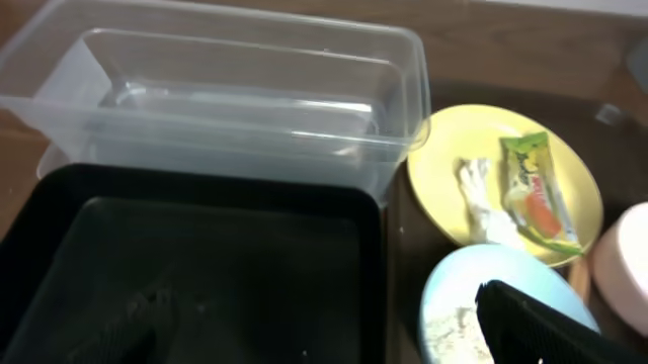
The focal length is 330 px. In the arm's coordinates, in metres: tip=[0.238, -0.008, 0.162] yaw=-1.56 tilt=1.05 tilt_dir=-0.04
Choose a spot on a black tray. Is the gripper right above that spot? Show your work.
Black tray: at (203, 252)
Where the gripper would land: (302, 360)
Gap right in the picture ≈ -0.087 m
Gap up in the picture ≈ 0.079 m
Picture right, in the arm's axes = (cos(yaw), sin(yaw)) = (cos(-1.56), sin(-1.56)) = (0.011, -1.000)
Picture up, in the arm's axes = (-sin(yaw), cos(yaw)) = (1.000, 0.011)
Move = gap right * picture right + gap up * picture up = -0.087 * (0.011, -1.000) + 0.079 * (1.000, 0.011) = (0.078, 0.088) m
New position = tip + move = (0.238, -0.008) + (0.078, 0.088) = (0.316, 0.080) m
Distance to move = sqrt(0.078^2 + 0.088^2) = 0.118 m
Lined up (within 0.02 m)? 0.118 >= 0.02, so no
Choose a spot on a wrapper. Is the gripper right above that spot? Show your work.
Wrapper: at (536, 192)
Where the gripper would land: (302, 360)
Gap right in the picture ≈ 0.217 m
Gap up in the picture ≈ 0.145 m
Picture right, in the arm's axes = (cos(yaw), sin(yaw)) = (cos(-1.56), sin(-1.56)) = (0.011, -1.000)
Picture up, in the arm's axes = (-sin(yaw), cos(yaw)) = (1.000, 0.011)
Move = gap right * picture right + gap up * picture up = 0.217 * (0.011, -1.000) + 0.145 * (1.000, 0.011) = (0.147, -0.215) m
New position = tip + move = (0.238, -0.008) + (0.147, -0.215) = (0.385, -0.223) m
Distance to move = sqrt(0.147^2 + (-0.215)^2) = 0.260 m
Lined up (within 0.02 m)? 0.260 >= 0.02, so no
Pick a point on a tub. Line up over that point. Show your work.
Tub: at (243, 101)
Where the gripper would land: (302, 360)
Gap right in the picture ≈ -0.079 m
Gap up in the picture ≈ 0.254 m
Picture right, in the arm's axes = (cos(yaw), sin(yaw)) = (cos(-1.56), sin(-1.56)) = (0.011, -1.000)
Picture up, in the arm's axes = (-sin(yaw), cos(yaw)) = (1.000, 0.011)
Move = gap right * picture right + gap up * picture up = -0.079 * (0.011, -1.000) + 0.254 * (1.000, 0.011) = (0.253, 0.082) m
New position = tip + move = (0.238, -0.008) + (0.253, 0.082) = (0.491, 0.074) m
Distance to move = sqrt(0.253^2 + 0.082^2) = 0.266 m
Already lined up (within 0.02 m)? 0.266 >= 0.02, so no
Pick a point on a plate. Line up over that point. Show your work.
Plate: at (444, 173)
Where the gripper would land: (302, 360)
Gap right in the picture ≈ 0.136 m
Gap up in the picture ≈ 0.171 m
Picture right, in the arm's axes = (cos(yaw), sin(yaw)) = (cos(-1.56), sin(-1.56)) = (0.011, -1.000)
Picture up, in the arm's axes = (-sin(yaw), cos(yaw)) = (1.000, 0.011)
Move = gap right * picture right + gap up * picture up = 0.136 * (0.011, -1.000) + 0.171 * (1.000, 0.011) = (0.172, -0.134) m
New position = tip + move = (0.238, -0.008) + (0.172, -0.134) = (0.410, -0.142) m
Distance to move = sqrt(0.172^2 + (-0.134)^2) = 0.218 m
Already lined up (within 0.02 m)? 0.218 >= 0.02, so no
